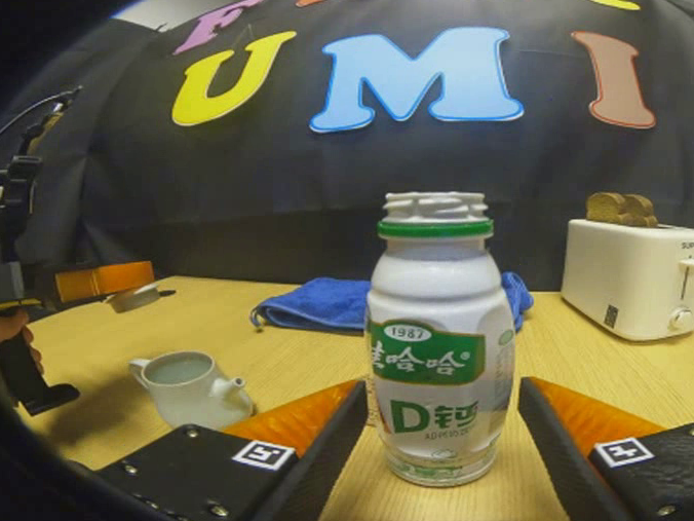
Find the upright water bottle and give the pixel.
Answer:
(438, 339)

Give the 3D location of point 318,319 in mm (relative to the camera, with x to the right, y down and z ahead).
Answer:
(-36, 79, 374)

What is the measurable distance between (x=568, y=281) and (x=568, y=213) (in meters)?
0.128

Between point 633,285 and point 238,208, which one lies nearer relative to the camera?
point 633,285

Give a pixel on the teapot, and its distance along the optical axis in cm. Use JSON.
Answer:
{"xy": [190, 387], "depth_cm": 16.2}

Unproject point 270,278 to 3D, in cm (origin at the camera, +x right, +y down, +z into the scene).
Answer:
(-16.8, 4.2, 65.8)

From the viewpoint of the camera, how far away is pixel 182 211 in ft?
2.240

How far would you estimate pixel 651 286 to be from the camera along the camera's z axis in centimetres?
20.1

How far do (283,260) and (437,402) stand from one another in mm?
553

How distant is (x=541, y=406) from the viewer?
0.306 ft

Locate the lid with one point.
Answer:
[133,300]

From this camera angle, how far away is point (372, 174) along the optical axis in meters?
0.504

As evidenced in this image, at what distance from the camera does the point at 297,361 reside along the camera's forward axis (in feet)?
1.030

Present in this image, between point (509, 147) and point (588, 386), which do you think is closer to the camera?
point (588, 386)

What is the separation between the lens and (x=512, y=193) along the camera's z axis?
16.85 inches

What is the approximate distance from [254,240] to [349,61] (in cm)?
45.3

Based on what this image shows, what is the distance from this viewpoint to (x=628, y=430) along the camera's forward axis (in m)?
0.054

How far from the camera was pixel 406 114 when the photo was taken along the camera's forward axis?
45.2cm

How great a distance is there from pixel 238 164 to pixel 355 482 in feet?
2.142

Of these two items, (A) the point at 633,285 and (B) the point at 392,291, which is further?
(A) the point at 633,285
